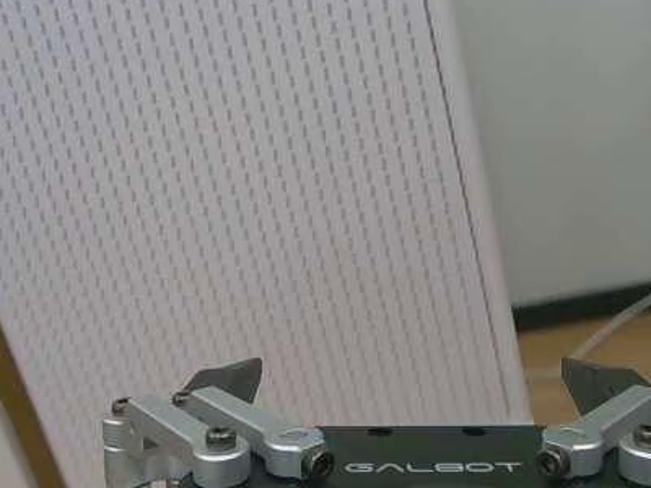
Prompt: distance camera the tall white perforated appliance at pixel (184,150)
(in centimeters) Number only.
Response: 64.3

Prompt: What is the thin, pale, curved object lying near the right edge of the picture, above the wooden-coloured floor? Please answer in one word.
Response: Cable

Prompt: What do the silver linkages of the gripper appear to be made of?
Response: The silver linkages appear to be made of metal.

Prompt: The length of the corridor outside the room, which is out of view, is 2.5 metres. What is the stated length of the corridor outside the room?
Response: The stated length of the corridor is 2.5 metres.

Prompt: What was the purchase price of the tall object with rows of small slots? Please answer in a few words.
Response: Cannot be determined from the photo.

Prompt: Which has more distance from the camera: the point at (580,197) or the point at (98,360)?
Response: point at (580,197)

